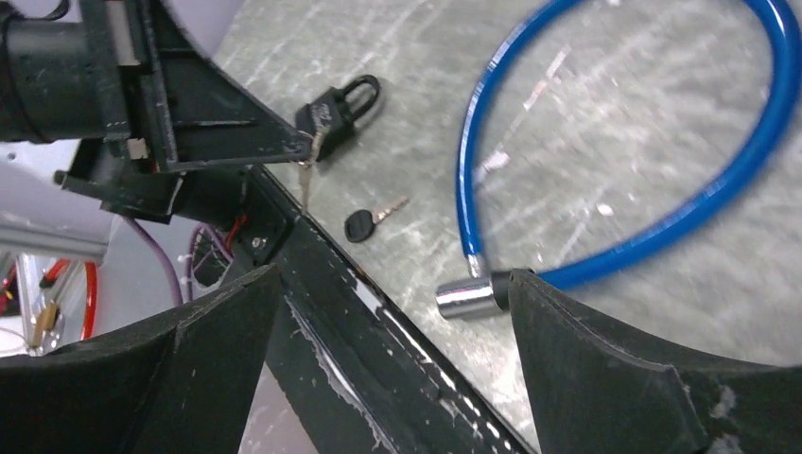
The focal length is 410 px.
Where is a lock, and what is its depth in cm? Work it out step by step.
Position in the image: (329, 111)
Opposite edges: (326, 91), (356, 133)
Span in pixels = √((356 - 326)² + (133 - 91)²) = 52 px
Real span ≈ 4.9 cm
Distance = focal length · real span / span in pixels = 410 · 4.9 / 52 = 38.6 cm
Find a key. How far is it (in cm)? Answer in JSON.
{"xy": [363, 219], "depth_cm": 33.9}
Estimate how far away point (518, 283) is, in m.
0.135
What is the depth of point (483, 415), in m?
0.248
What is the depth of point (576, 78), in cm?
26.8
